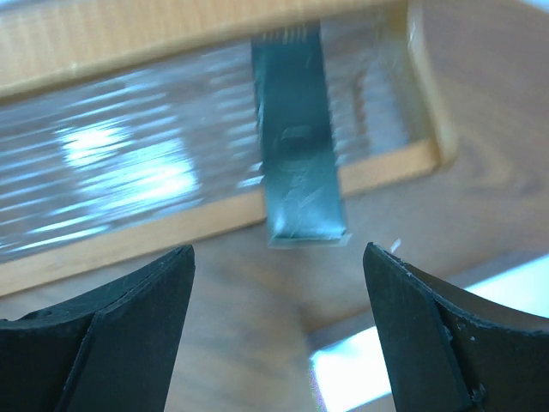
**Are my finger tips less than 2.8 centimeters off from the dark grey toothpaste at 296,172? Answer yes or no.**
No.

